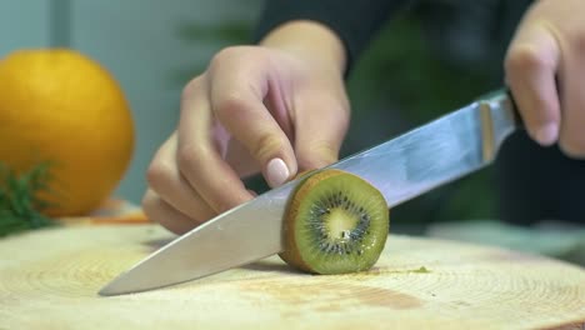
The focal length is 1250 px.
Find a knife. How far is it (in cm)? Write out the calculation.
Pixel: (373, 164)
Opposite edges: (103, 291), (515, 115)
Size in pixels = sqrt((515 - 103)^2 + (291 - 115)^2) = 448 px
True size ≈ 20.4 cm
Depth = focal length * true size / size in pixels = 1250 * 20.4 / 448 = 56.9 cm
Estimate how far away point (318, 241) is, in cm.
54.2
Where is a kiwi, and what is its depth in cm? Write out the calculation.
Pixel: (334, 224)
Opposite edges: (284, 260), (379, 191)
Size in pixels = sqrt((379 - 284)^2 + (260 - 191)^2) = 117 px
True size ≈ 5.1 cm
Depth = focal length * true size / size in pixels = 1250 * 5.1 / 117 = 54.5 cm
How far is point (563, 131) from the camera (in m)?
0.643
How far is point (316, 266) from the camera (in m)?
0.542
